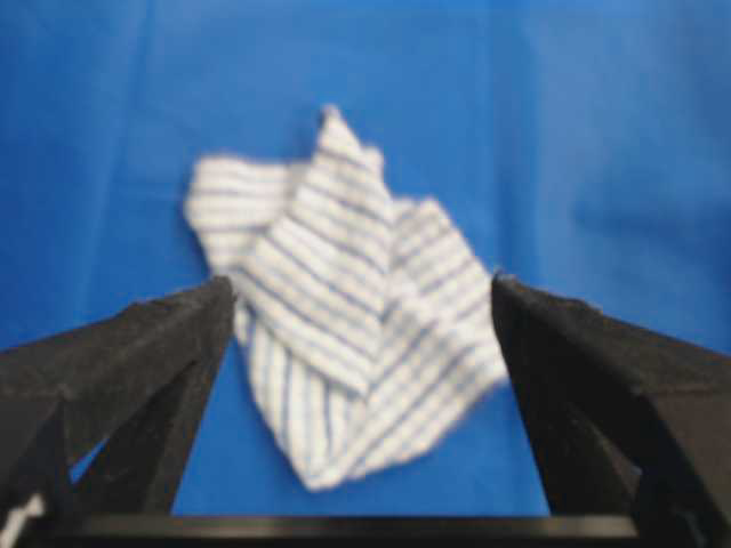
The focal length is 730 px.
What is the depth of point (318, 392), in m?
0.470
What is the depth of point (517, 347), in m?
0.145
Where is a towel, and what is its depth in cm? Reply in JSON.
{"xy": [342, 321], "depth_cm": 47.9}
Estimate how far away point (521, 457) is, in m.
0.465
